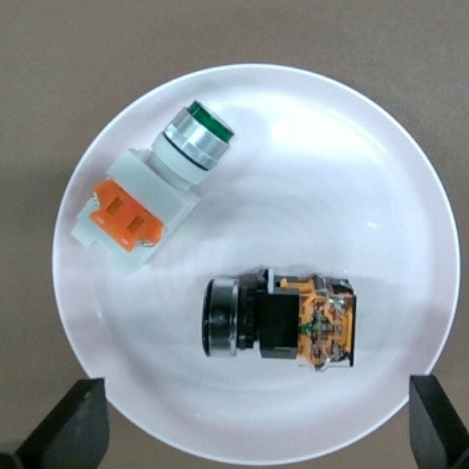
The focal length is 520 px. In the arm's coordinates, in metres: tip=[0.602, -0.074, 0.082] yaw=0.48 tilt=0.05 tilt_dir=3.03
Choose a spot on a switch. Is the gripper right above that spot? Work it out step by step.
Switch: pixel (278, 320)
Spot straight below the gripper: (271, 323)
Gap right in the picture: about 0.004 m
Gap up in the picture: about 0.000 m
Picture right, in the arm's axes = (cos(yaw), sin(yaw)) = (cos(0.48), sin(0.48)) = (0.887, 0.462)
Picture up, in the arm's axes = (-sin(yaw), cos(yaw)) = (-0.462, 0.887)
Move = gap right * picture right + gap up * picture up = 0.004 * (0.887, 0.462) + 0.000 * (-0.462, 0.887) = (0.004, 0.002) m
Goal = tip + move = (0.602, -0.074) + (0.004, 0.002) = (0.606, -0.072) m
Distance to move = sqrt(0.004^2 + 0.002^2) = 0.004 m
Lined up (within 0.02 m)? 0.004 < 0.02, so yes
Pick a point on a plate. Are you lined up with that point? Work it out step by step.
Plate: pixel (395, 197)
Spot straight below the gripper: (271, 323)
Gap right in the picture: about 0.058 m
Gap up in the picture: about 0.052 m
Picture right, in the arm's axes = (cos(yaw), sin(yaw)) = (cos(0.48), sin(0.48)) = (0.887, 0.462)
Picture up, in the arm's axes = (-sin(yaw), cos(yaw)) = (-0.462, 0.887)
Move = gap right * picture right + gap up * picture up = 0.058 * (0.887, 0.462) + 0.052 * (-0.462, 0.887) = (0.027, 0.073) m
Goal = tip + move = (0.602, -0.074) + (0.027, 0.073) = (0.629, -0.001) m
Distance to move = sqrt(0.027^2 + 0.073^2) = 0.078 m
Lined up (within 0.02 m)? 0.078 >= 0.02, so no
